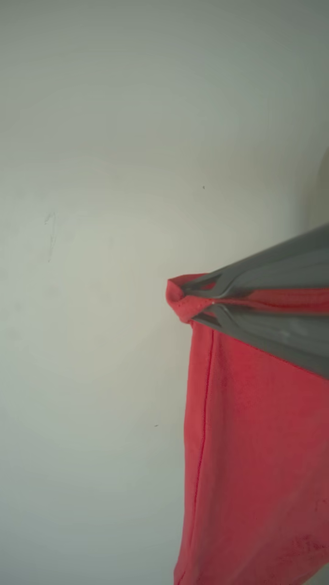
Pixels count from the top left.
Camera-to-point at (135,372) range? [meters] Looks like 0.513 metres.
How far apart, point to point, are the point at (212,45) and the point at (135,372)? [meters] Estimated: 0.740 metres.
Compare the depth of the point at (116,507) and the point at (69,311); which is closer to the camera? I'd say the point at (69,311).
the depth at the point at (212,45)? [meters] 0.458 metres from the camera.
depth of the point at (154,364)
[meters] 0.523 metres or so.
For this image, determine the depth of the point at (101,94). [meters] 0.411 metres or so.
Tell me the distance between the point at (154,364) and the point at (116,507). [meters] Roughly 0.392 metres.
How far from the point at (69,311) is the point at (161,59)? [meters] Somewhere around 0.544 metres.
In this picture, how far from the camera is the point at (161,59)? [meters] Maybe 0.433 metres.
